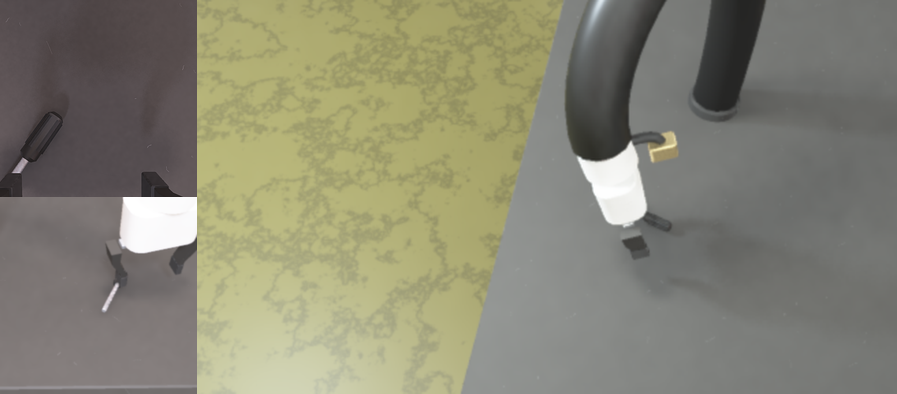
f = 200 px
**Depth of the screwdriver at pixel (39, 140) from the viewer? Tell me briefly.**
Close to 15.8 cm.

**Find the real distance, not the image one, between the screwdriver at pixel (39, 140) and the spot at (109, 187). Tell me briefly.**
It's about 7.3 cm.

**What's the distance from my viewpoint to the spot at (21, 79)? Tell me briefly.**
The depth is 18.6 cm.

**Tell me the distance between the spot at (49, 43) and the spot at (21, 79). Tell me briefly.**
I'd say 4.8 cm.

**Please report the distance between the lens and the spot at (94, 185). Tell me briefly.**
17.3 cm from the camera.

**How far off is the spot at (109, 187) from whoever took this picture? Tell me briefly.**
Around 17.5 cm.

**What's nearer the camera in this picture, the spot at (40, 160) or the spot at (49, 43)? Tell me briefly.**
It looks like the spot at (40, 160) is nearer.

